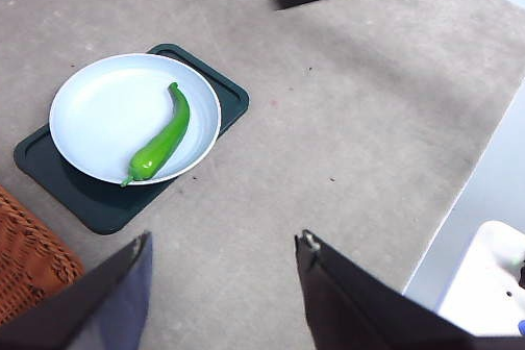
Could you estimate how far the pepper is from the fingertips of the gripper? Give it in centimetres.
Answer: 43.1 cm
